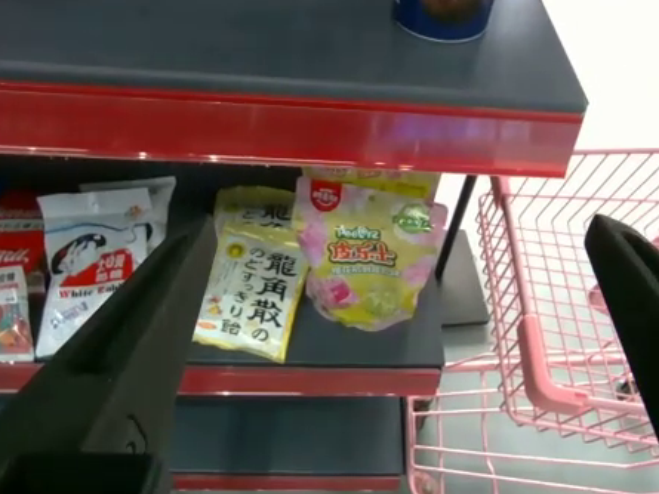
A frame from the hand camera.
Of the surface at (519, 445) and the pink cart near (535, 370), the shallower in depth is the pink cart near (535, 370).
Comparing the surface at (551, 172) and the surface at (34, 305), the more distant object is the surface at (34, 305).
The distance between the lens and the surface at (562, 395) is forty centimetres.
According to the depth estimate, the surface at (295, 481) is ninety-three centimetres from the camera.
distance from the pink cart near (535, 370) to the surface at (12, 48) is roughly forty-four centimetres
